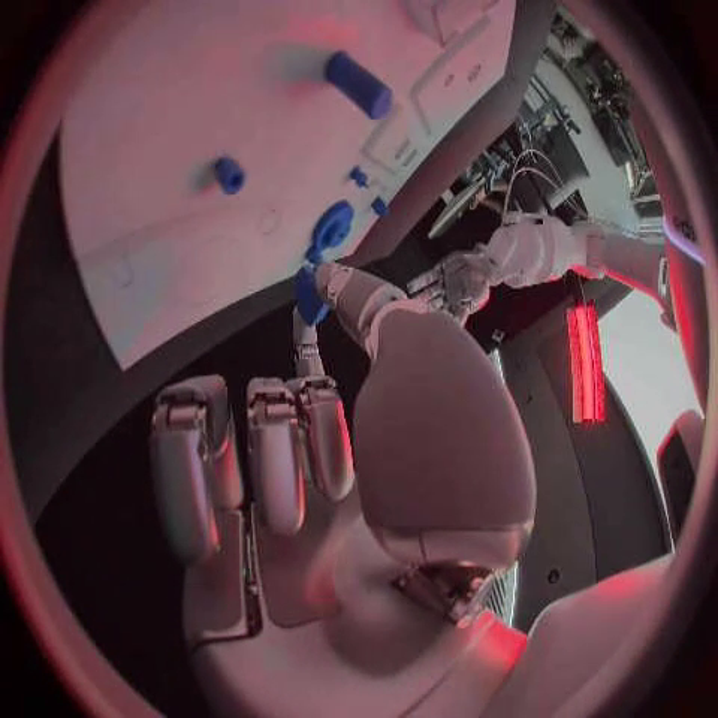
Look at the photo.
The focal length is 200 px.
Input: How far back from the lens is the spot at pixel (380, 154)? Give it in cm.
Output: Seen from the camera, the spot at pixel (380, 154) lies at a depth of 16.9 cm.
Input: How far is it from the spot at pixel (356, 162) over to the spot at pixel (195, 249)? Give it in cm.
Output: The vector from the spot at pixel (356, 162) to the spot at pixel (195, 249) has a length of 16.1 cm.
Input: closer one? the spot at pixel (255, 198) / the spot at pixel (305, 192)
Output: In the depth comparison of the spot at pixel (255, 198) and the spot at pixel (305, 192), the closer one is the spot at pixel (255, 198).
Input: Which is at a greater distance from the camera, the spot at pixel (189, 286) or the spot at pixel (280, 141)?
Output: From the camera's viewpoint, the farther of the spot at pixel (189, 286) and the spot at pixel (280, 141) is the spot at pixel (189, 286).
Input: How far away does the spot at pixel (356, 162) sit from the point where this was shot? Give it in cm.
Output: Seen from the camera, the spot at pixel (356, 162) lies at a depth of 16.6 cm.
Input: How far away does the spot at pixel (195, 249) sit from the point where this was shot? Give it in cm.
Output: Relative to the camera, the spot at pixel (195, 249) sits at a depth of 10.6 cm.
